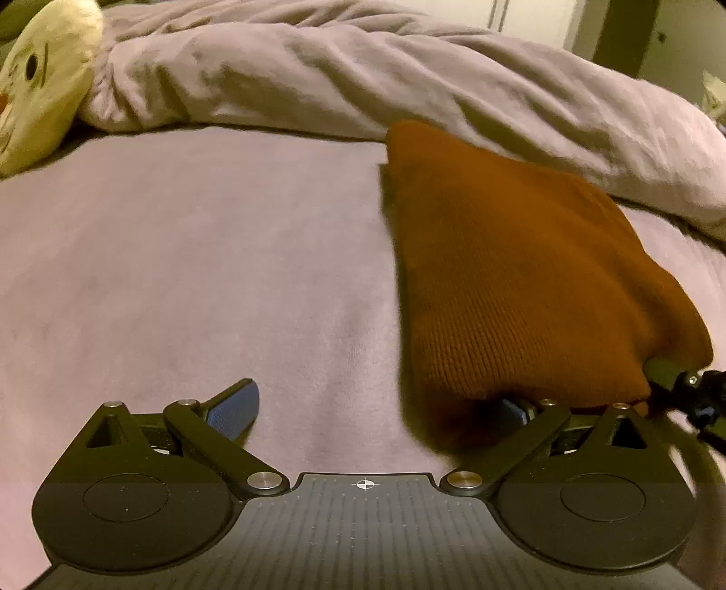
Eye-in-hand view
Operator: Pixel (484, 50) and pixel (599, 289): which one is nearer to the camera?
Robot: Pixel (599, 289)
Operator: Order pixel (77, 332) and pixel (628, 179) by distance to the camera: which is closest?
Robot: Pixel (77, 332)
Operator: Which object, pixel (343, 31) or pixel (481, 253), has more distance to the camera?
Robot: Pixel (343, 31)
Operator: Could you check if pixel (412, 241) is closer to the camera than 50 centimetres? Return a boolean.
Robot: True
Operator: how far between pixel (599, 289) and pixel (343, 31)
Robot: 39.0 centimetres
